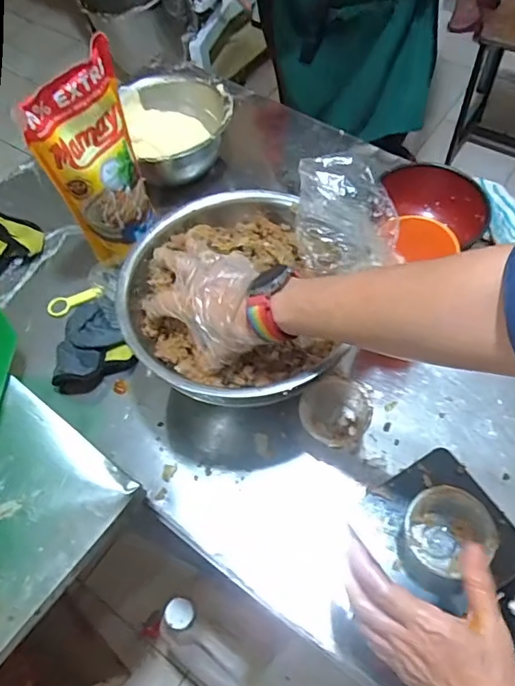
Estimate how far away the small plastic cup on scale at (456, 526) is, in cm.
47.2
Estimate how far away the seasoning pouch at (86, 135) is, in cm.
59.6
